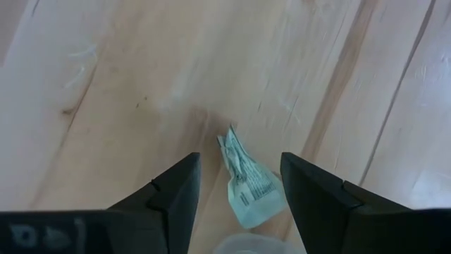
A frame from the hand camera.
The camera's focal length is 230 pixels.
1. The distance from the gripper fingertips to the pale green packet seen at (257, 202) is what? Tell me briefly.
About 1.6 inches straight-line.
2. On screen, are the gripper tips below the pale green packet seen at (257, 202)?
No.
